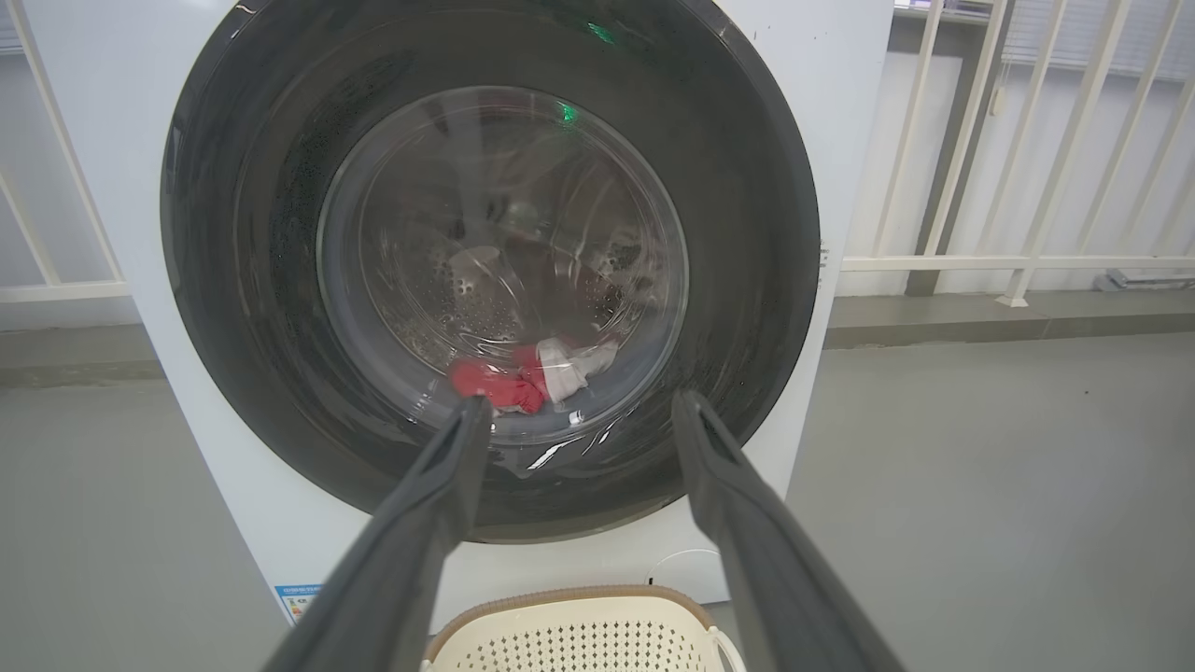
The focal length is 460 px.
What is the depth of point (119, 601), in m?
0.622
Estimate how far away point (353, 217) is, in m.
0.357
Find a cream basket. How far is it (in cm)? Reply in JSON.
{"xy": [579, 635], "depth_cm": 50.6}
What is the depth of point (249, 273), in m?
0.325
